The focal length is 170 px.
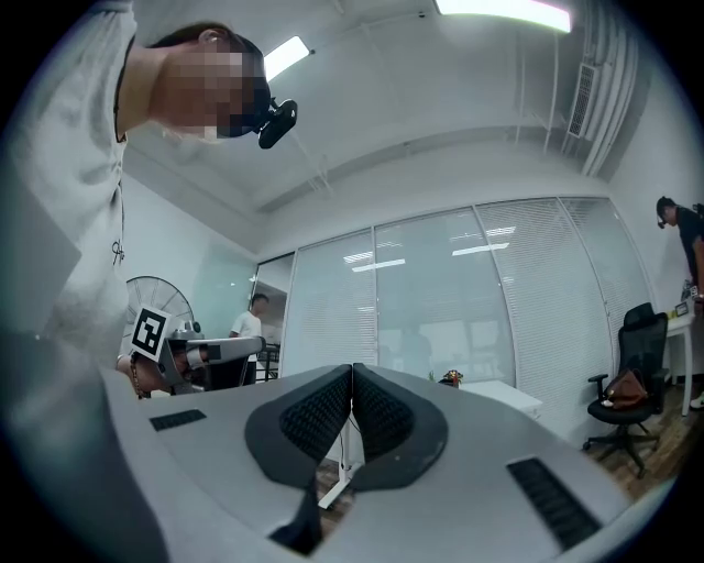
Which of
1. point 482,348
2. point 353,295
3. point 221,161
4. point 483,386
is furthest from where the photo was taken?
point 221,161

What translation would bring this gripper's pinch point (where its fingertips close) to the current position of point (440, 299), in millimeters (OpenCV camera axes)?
(718, 89, 1157)

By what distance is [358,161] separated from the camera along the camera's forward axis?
2.14 meters

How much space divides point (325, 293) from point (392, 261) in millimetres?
771

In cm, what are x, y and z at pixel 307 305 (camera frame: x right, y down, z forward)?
(-50.9, 25.4, 179.5)

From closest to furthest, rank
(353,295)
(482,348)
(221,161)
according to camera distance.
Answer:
(482,348) < (353,295) < (221,161)

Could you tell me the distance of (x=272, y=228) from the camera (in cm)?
271.3

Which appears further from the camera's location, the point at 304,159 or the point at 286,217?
the point at 286,217

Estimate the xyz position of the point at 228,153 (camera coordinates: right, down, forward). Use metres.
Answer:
(-1.871, -1.931, 1.755)

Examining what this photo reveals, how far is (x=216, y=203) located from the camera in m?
2.08

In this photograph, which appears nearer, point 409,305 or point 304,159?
point 409,305

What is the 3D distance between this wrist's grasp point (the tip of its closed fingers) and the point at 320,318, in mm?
1626

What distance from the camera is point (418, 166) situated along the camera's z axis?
1.85m

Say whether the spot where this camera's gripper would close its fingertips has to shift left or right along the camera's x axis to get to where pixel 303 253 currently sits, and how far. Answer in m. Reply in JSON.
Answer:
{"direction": "left", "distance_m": 0.660}

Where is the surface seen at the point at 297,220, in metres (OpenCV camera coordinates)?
(-0.876, -0.971, 2.448)

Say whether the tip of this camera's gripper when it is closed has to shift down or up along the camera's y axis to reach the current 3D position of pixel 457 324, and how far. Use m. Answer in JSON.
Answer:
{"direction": "down", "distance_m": 0.277}

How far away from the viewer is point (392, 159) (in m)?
2.09

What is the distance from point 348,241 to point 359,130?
4.874ft

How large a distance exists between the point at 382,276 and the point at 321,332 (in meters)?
0.81

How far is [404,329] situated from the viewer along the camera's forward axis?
1.31 metres

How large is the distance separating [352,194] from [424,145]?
4.107ft

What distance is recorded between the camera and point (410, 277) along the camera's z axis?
143.5 centimetres

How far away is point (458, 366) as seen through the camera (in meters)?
1.04

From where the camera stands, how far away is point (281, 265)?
2.34 meters

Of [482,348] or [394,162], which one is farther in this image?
[394,162]

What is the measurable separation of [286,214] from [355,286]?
1.98 m

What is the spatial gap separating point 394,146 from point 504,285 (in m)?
2.18
